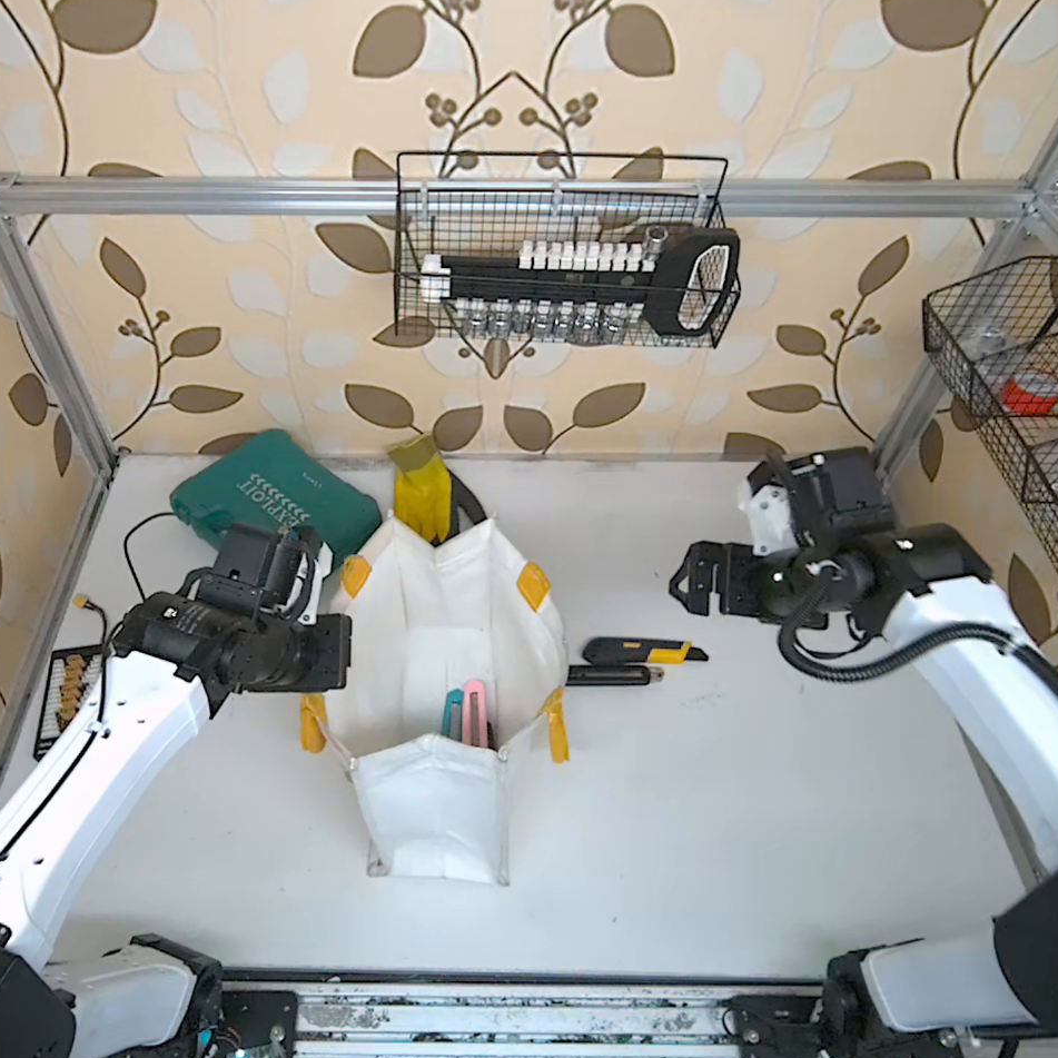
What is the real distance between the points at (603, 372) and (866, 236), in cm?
35.1
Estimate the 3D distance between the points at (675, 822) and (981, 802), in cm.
33.3
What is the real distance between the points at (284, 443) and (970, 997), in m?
0.992
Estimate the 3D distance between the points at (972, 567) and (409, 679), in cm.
61.2
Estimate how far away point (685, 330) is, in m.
0.898
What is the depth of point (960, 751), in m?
0.937
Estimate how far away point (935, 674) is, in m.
0.528
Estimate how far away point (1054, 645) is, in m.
0.935
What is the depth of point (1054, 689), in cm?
48.4
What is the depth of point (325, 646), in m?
0.705
